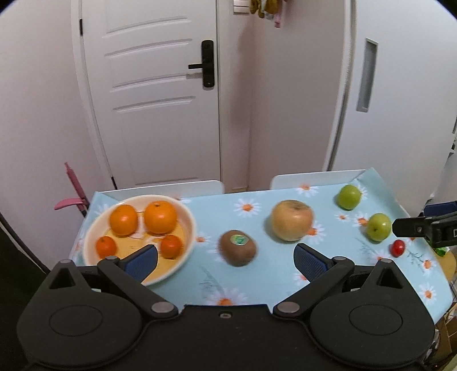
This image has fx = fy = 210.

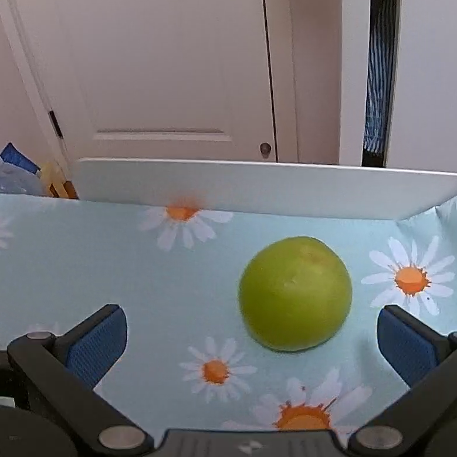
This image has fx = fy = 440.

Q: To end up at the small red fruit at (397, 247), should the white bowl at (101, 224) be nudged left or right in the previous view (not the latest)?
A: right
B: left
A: A: right
